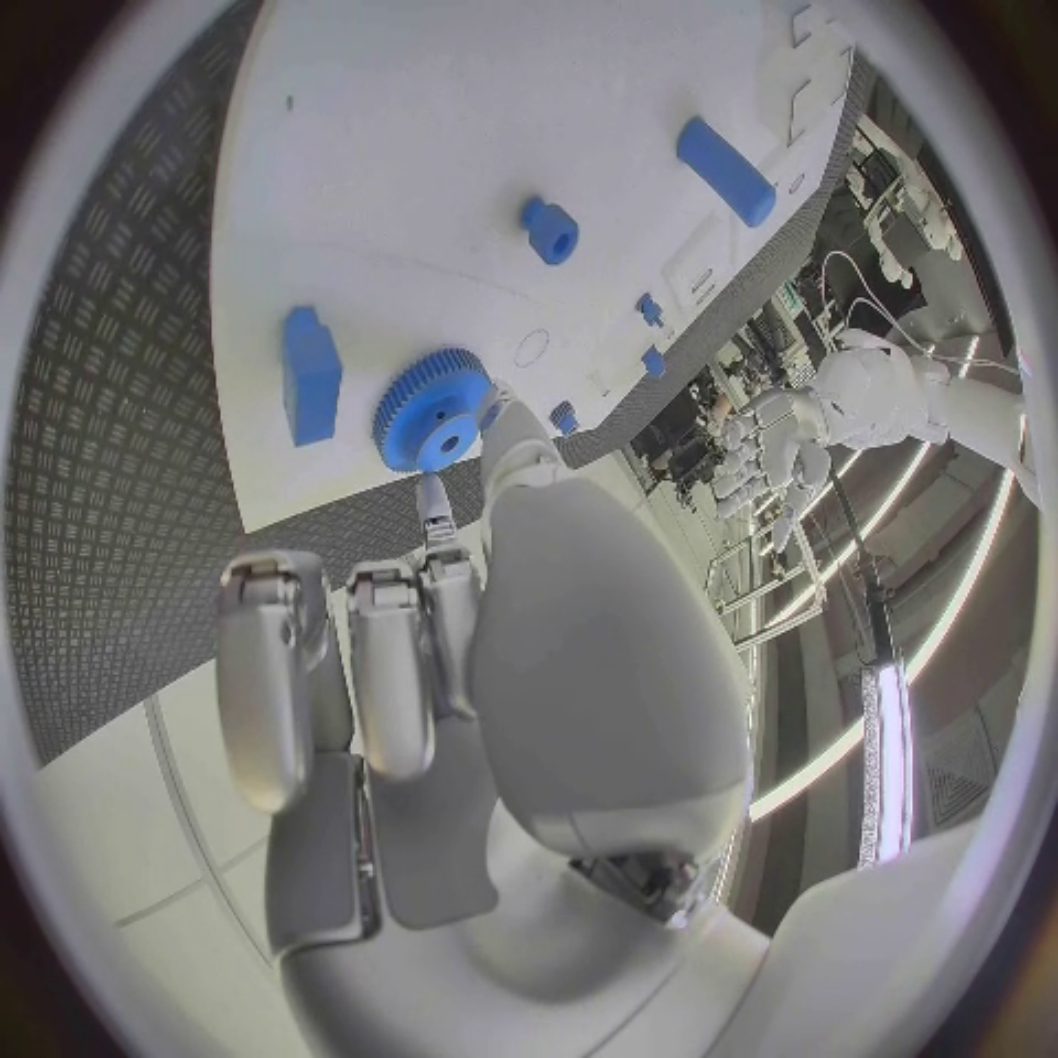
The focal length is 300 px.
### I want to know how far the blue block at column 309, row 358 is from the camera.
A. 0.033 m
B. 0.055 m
B

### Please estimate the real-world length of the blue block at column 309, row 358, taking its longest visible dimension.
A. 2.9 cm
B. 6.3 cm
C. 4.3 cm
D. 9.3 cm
A

